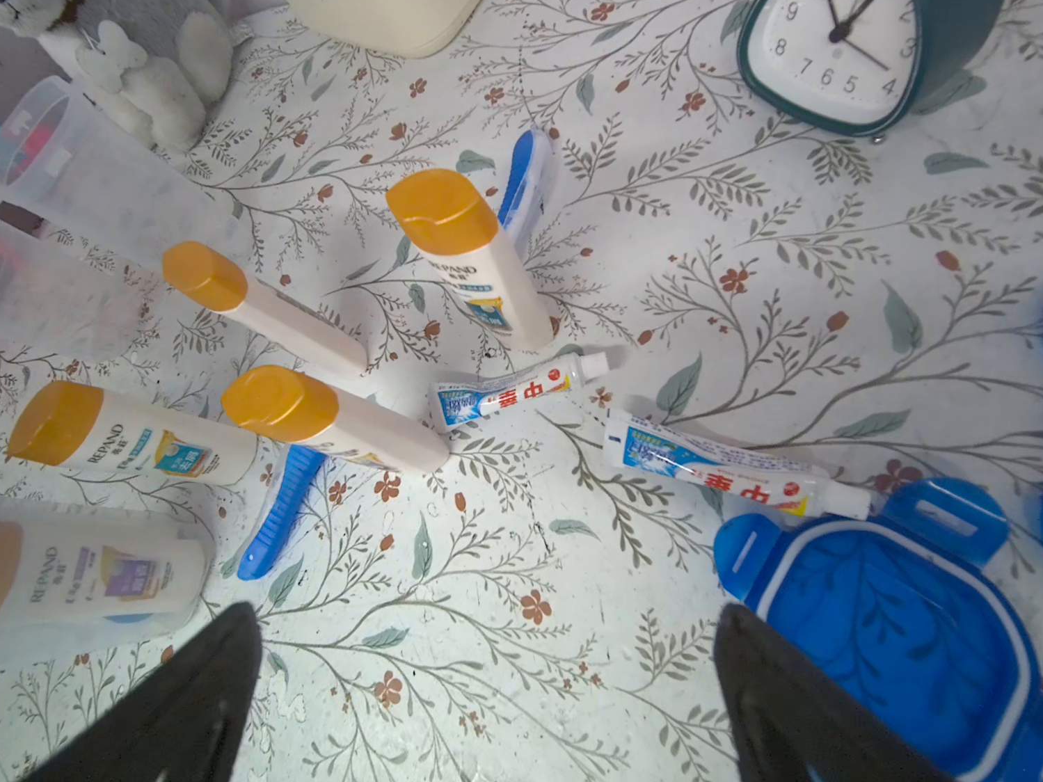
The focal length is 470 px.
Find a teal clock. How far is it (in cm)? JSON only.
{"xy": [858, 33], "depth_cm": 20.7}
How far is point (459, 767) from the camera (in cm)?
22.0
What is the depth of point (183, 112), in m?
0.453
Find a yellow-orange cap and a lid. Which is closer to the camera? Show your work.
Yellow-orange cap: pixel (440, 209), depth ≈ 16.7 cm
Lid: pixel (56, 421), depth ≈ 22.2 cm
Comparison: 16.7 < 22.2
Closer: yellow-orange cap
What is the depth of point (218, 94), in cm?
47.6
